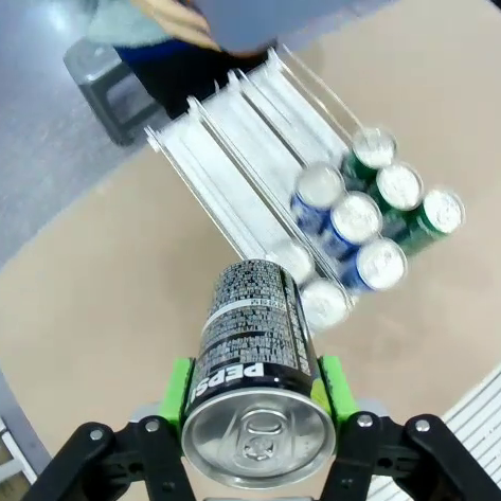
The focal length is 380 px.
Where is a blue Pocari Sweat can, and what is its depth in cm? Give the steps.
Position in the image: (319, 185)
Opposite edges: (296, 185), (330, 206)
Apparent size = sqrt((330 - 296)**2 + (206 - 185)**2) = 40 px
Physical size ~ 4.2 cm
Distance from the camera = focal length * physical size / apparent size = 380 * 4.2 / 40 = 39.9 cm
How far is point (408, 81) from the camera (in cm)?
55.1
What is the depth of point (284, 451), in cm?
10.9
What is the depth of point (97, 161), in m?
1.548
